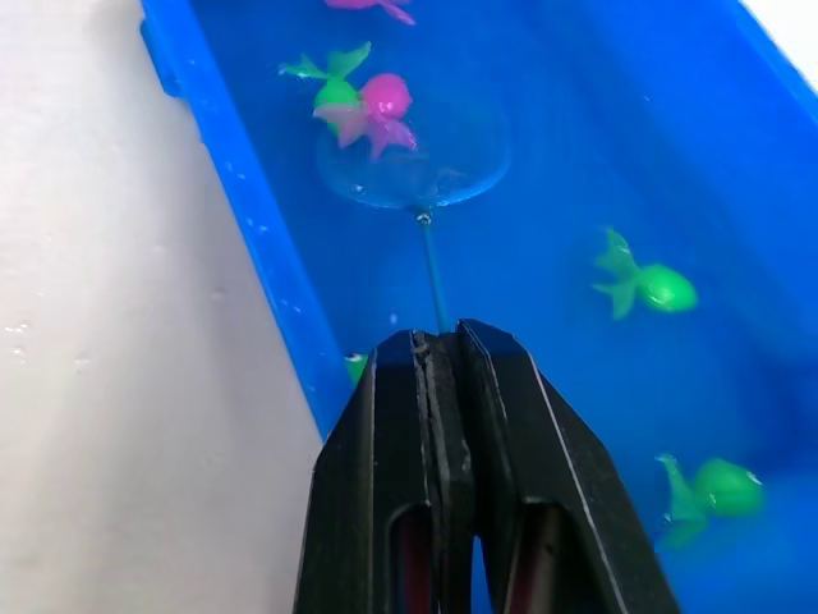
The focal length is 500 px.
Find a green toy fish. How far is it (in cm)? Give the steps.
Position in the image: (660, 287)
Opposite edges: (594, 262), (671, 313)
Span in pixels = √((671 − 594)² + (313 − 262)²) = 92 px
True span ≈ 3.3 cm
Distance from the camera = focal length × true span / span in pixels = 500 × 3.3 / 92 = 17.9 cm
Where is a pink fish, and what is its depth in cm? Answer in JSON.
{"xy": [376, 115], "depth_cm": 16.8}
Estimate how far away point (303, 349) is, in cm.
10.2
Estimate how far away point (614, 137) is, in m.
0.206
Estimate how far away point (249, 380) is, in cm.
16.5
